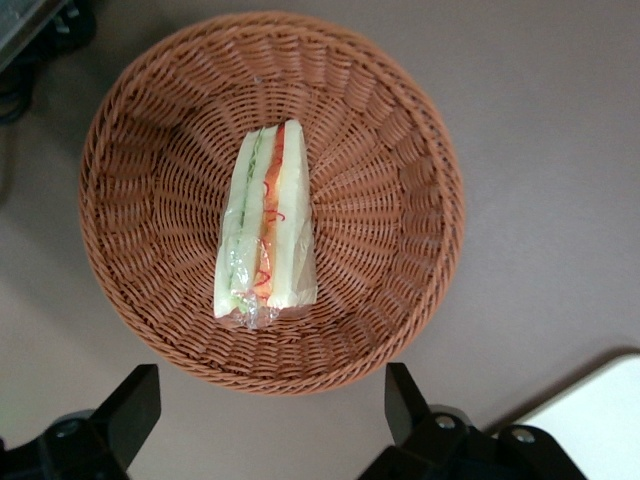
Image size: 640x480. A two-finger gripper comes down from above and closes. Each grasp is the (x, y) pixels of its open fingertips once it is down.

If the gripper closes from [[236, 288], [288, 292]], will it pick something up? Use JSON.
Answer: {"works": false, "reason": "too_narrow"}

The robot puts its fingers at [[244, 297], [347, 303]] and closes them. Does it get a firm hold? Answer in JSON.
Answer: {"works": false, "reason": "finger_hits_object"}

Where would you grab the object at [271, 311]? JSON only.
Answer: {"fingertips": [[209, 266], [313, 267]]}

